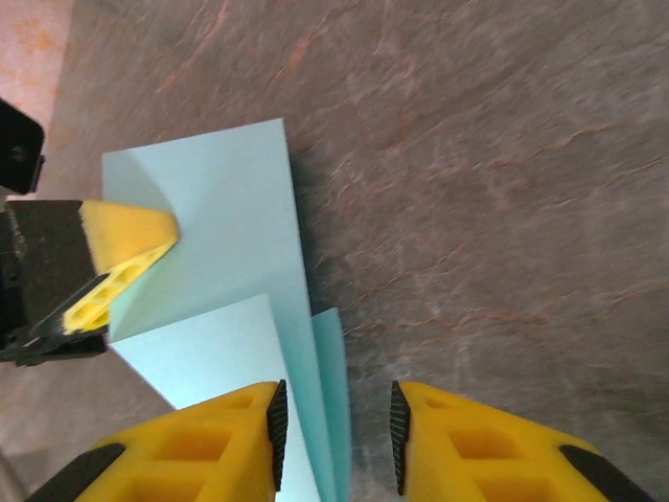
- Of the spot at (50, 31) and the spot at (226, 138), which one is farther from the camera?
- The spot at (50, 31).
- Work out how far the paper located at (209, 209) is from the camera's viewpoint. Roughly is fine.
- About 0.19 metres.
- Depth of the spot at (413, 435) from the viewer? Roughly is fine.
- About 0.07 metres.
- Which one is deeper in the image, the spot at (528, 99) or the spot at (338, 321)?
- The spot at (338, 321).
